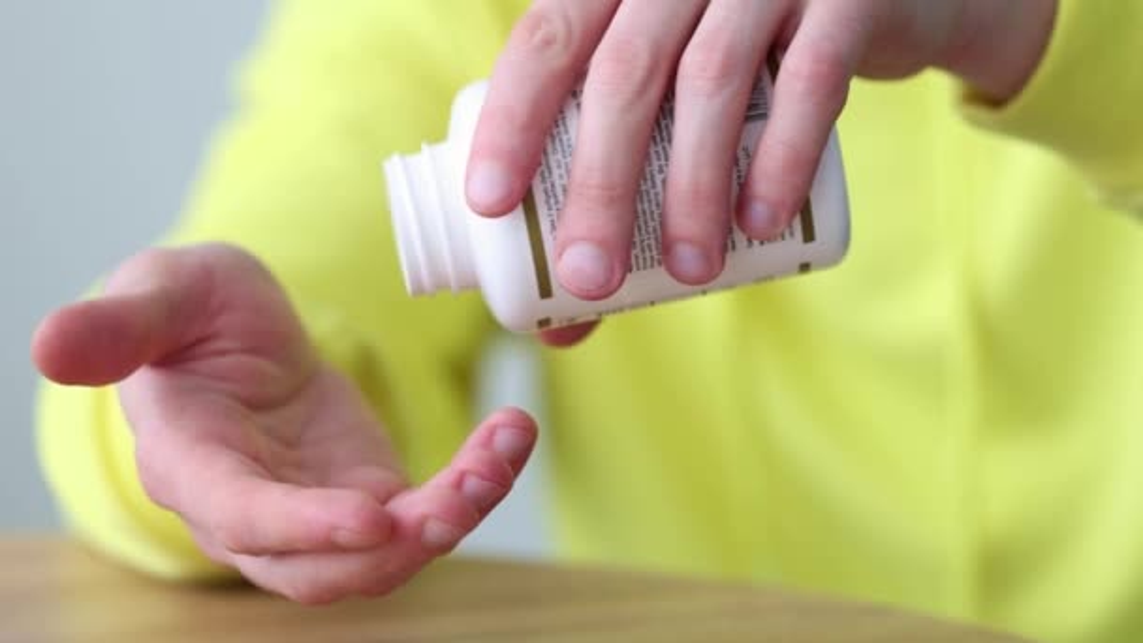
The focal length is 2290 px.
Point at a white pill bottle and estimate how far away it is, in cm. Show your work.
Position in the image: (536, 219)
Edge pixels: (393, 226), (848, 222)
Apparent size = sqrt((848 - 393)^2 + (226 - 222)^2) = 455 px
Real size ≈ 11.3 cm
Depth = focal length * real size / apparent size = 2290 * 11.3 / 455 = 56.9 cm
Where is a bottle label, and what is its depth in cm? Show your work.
Position in the image: (651, 217)
Edge pixels: (531, 232), (809, 202)
Apparent size = sqrt((809 - 531)^2 + (232 - 202)^2) = 280 px
Real size ≈ 6.8 cm
Depth = focal length * real size / apparent size = 2290 * 6.8 / 280 = 55.6 cm
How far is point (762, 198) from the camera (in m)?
0.54
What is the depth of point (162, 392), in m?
0.59
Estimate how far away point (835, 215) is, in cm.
56.6
